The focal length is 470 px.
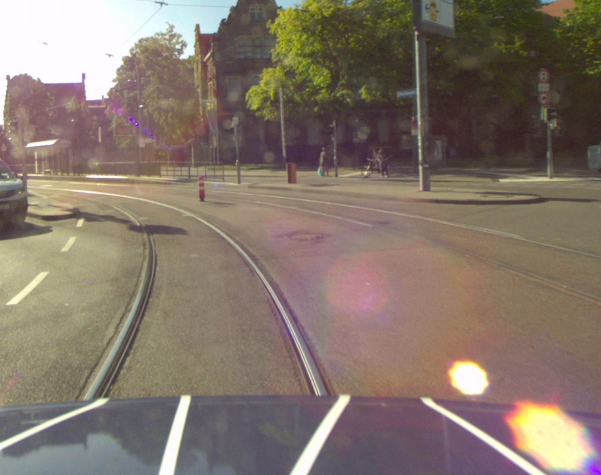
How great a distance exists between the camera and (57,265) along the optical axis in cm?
705

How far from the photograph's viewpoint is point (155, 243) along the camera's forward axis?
8.72 m

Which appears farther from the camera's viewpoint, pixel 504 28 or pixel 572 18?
pixel 572 18

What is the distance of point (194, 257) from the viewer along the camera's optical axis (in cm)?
800

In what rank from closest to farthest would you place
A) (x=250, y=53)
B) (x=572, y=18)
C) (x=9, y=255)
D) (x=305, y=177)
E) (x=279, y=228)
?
(x=9, y=255) < (x=279, y=228) < (x=305, y=177) < (x=572, y=18) < (x=250, y=53)

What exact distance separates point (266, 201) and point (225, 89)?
34.7 m

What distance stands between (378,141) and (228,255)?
162 ft

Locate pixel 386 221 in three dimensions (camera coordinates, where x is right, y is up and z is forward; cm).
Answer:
(187, 45, 1225)

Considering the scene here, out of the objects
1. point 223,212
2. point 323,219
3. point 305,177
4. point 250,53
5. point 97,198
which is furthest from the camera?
point 250,53

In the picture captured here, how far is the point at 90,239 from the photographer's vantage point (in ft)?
30.1

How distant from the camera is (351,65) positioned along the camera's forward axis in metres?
28.5

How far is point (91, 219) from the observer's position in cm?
1186

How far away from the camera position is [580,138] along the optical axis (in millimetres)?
63430

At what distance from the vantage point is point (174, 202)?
1676 cm

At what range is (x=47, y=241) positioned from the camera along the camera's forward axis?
9.00 metres

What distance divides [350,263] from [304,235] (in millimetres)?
2468

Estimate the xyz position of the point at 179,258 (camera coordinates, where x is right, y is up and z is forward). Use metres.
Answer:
(-2.11, -0.38, 7.90)

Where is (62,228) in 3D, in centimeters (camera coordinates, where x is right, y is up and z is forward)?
(-586, 14, 1064)

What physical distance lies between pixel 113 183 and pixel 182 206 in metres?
13.9

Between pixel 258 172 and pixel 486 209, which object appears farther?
pixel 258 172

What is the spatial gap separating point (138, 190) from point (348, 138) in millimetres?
36243

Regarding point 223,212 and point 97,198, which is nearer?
point 223,212

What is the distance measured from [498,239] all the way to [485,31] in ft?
81.6
